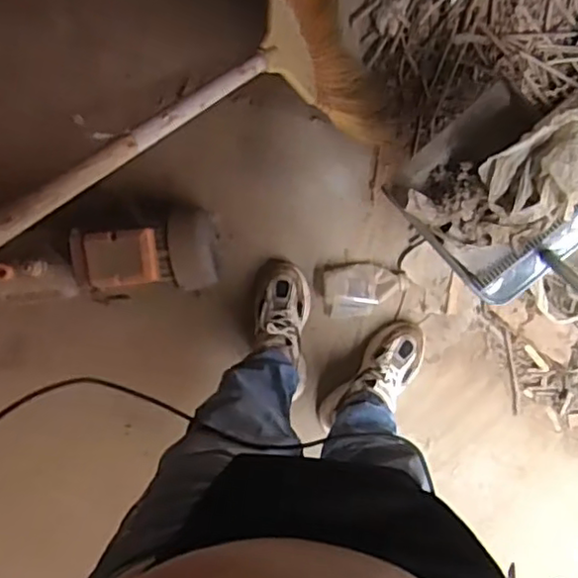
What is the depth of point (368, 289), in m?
1.188
